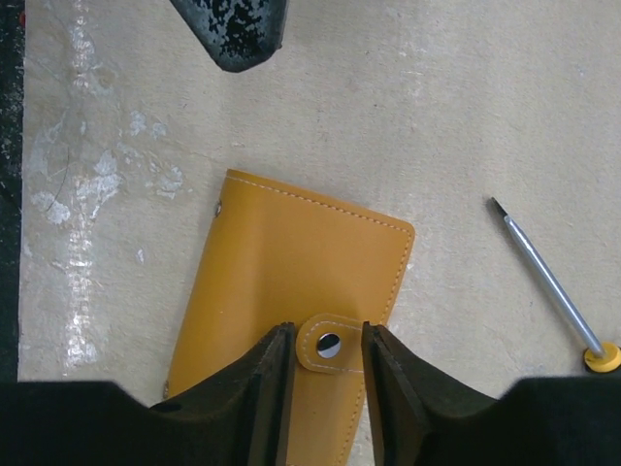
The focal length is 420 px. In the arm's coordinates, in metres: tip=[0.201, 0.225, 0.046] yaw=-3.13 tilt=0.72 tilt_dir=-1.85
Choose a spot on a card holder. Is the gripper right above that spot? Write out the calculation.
Card holder: at (285, 263)
Going straight down, the gripper lands at: (325, 306)
Gap right in the image: about -0.014 m
Gap up in the image: about 0.017 m
Image right, in the arm's axes = (cos(yaw), sin(yaw)) = (cos(-3.13), sin(-3.13)) = (-1.000, -0.012)
Image up, in the arm's axes = (-sin(yaw), cos(yaw)) = (0.012, -1.000)
Move = gap right * image right + gap up * image up = -0.014 * (-1.000, -0.012) + 0.017 * (0.012, -1.000) = (0.014, -0.017) m
Target = tip + move = (0.201, 0.225) + (0.014, -0.017) = (0.215, 0.208) m
Length of the move = sqrt(0.014^2 + (-0.017)^2) = 0.022 m
Lined up (within 0.02 m)? 0.022 >= 0.02, so no
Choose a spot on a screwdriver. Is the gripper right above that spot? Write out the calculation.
Screwdriver: at (604, 358)
Going straight down, the gripper lands at: (325, 306)
Gap right in the image: about 0.146 m
Gap up in the image: about -0.042 m
Image right, in the arm's axes = (cos(yaw), sin(yaw)) = (cos(-3.13), sin(-3.13)) = (-1.000, -0.012)
Image up, in the arm's axes = (-sin(yaw), cos(yaw)) = (0.012, -1.000)
Move = gap right * image right + gap up * image up = 0.146 * (-1.000, -0.012) + (-0.042) * (0.012, -1.000) = (-0.147, 0.040) m
Target = tip + move = (0.201, 0.225) + (-0.147, 0.040) = (0.054, 0.265) m
Length of the move = sqrt((-0.147)^2 + 0.040^2) = 0.152 m
Lined up (within 0.02 m)? 0.152 >= 0.02, so no
